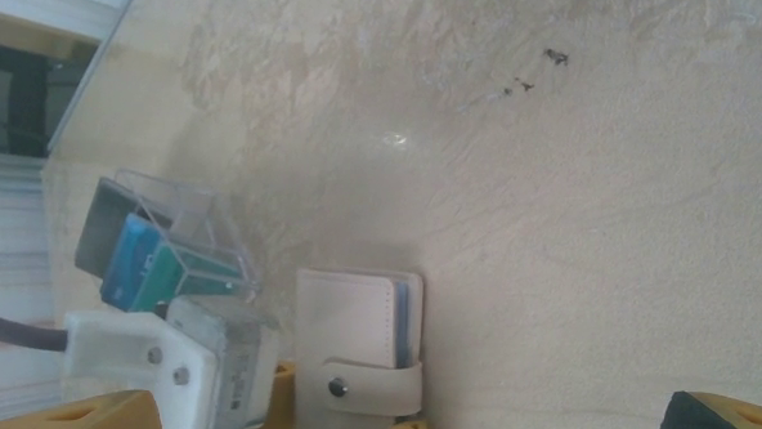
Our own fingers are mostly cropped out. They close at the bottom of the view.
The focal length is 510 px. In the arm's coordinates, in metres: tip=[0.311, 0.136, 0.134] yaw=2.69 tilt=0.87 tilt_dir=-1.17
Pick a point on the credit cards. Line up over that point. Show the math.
Credit cards: at (409, 313)
Going straight down, the gripper lands at: (637, 341)
Offset right in the image ≈ -0.098 m
Offset up in the image ≈ 0.005 m
Image right, in the arm's axes = (cos(yaw), sin(yaw)) = (cos(2.69), sin(2.69)) = (-0.900, 0.436)
Image up, in the arm's axes = (-sin(yaw), cos(yaw)) = (-0.436, -0.900)
Move = offset right × image right + offset up × image up = -0.098 × (-0.900, 0.436) + 0.005 × (-0.436, -0.900) = (0.086, -0.047) m
New position = tip + move = (0.311, 0.136) + (0.086, -0.047) = (0.397, 0.089) m
Length of the move = √(0.086² + (-0.047)²) = 0.098 m
Lined up to begin with (within 0.02 m)? 0.098 ≥ 0.02, so no
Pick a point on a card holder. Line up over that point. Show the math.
Card holder: at (348, 339)
Going straight down, the gripper lands at: (637, 341)
Offset right in the image ≈ -0.127 m
Offset up in the image ≈ -0.008 m
Image right, in the arm's axes = (cos(yaw), sin(yaw)) = (cos(2.69), sin(2.69)) = (-0.900, 0.436)
Image up, in the arm's axes = (-sin(yaw), cos(yaw)) = (-0.436, -0.900)
Move = offset right × image right + offset up × image up = -0.127 × (-0.900, 0.436) + (-0.008) × (-0.436, -0.900) = (0.118, -0.048) m
New position = tip + move = (0.311, 0.136) + (0.118, -0.048) = (0.429, 0.088) m
Length of the move = √(0.118² + (-0.048)²) = 0.127 m
Lined up to begin with (within 0.02 m)? 0.127 ≥ 0.02, so no
